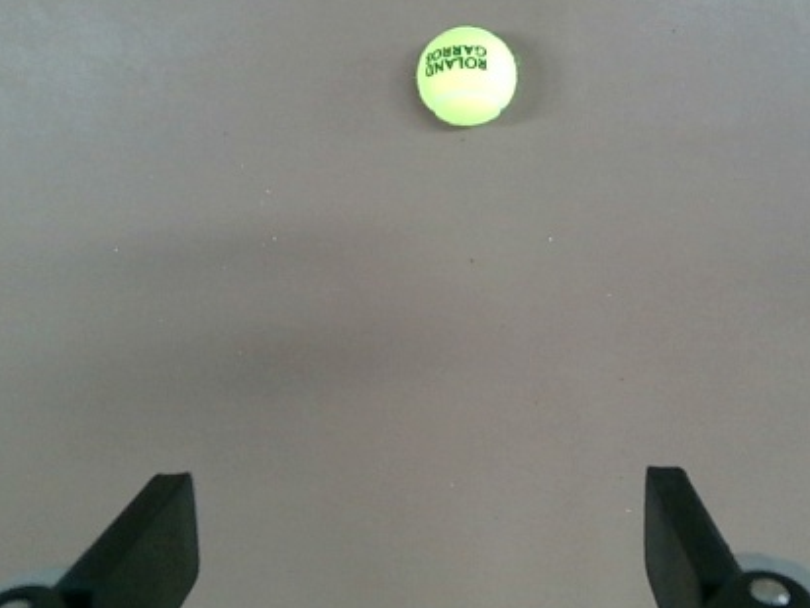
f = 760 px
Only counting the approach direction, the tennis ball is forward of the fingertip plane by 34.6 cm.
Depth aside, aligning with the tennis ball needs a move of 0.8 cm right and 11.6 cm up.
